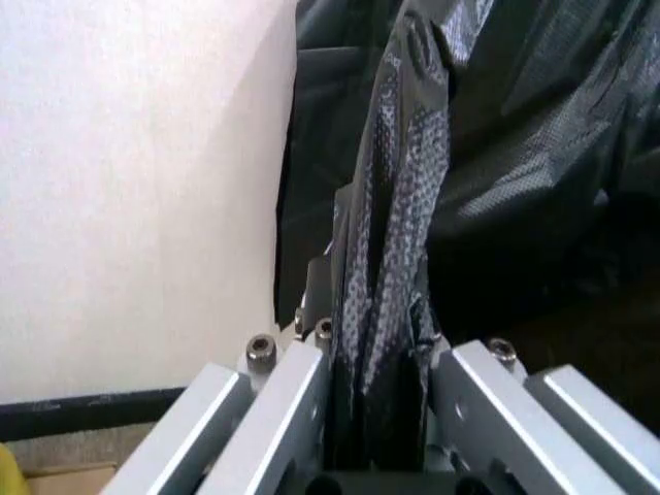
farther target (pixel 353,289, pixel 250,53) - pixel 250,53
camera-nearest of pixel 294,292 and pixel 74,459 - pixel 294,292
pixel 302,190 camera distance - 32.8 cm
pixel 301,185 camera depth - 32.4 cm
sensor-to-pixel 287,218 distance - 33.7 cm
3D dist pixel 74,459 to pixel 287,218 - 41.7 cm
distance between pixel 353,289 and pixel 294,292 - 30.2 cm
